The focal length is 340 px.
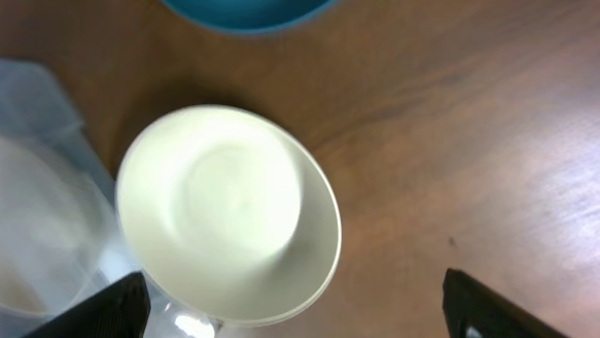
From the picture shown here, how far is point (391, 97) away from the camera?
26.8 cm

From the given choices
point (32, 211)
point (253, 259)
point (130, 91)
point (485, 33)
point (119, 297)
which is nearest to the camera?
point (119, 297)

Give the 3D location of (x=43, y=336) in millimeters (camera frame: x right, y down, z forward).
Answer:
(-48, 32, 61)

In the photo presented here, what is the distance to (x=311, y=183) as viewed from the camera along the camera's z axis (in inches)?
11.76

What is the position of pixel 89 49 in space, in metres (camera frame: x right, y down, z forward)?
(-0.196, -0.110, 0.300)

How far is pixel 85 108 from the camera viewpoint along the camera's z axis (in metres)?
0.319

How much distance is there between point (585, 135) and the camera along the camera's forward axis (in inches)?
9.98

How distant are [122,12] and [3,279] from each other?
1.081 feet

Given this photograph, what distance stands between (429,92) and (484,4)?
6.8cm

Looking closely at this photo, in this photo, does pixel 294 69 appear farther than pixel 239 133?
No

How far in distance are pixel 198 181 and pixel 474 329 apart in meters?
0.279

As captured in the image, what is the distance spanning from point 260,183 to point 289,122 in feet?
0.210

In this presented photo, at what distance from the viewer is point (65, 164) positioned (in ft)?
1.122

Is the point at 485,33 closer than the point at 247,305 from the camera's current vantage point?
Yes

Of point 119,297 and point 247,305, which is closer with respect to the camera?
point 119,297

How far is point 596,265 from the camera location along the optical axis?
28.1 cm

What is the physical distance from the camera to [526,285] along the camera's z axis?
0.975ft

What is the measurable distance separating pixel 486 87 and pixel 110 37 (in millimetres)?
319

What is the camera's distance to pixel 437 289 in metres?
0.313

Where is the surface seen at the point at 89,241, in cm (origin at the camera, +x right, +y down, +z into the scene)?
(-23.7, 8.1, 36.4)

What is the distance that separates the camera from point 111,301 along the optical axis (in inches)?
3.03

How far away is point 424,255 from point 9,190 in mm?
445

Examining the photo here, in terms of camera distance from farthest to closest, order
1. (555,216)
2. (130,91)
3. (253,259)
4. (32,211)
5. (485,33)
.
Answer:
(32,211) → (253,259) → (130,91) → (555,216) → (485,33)
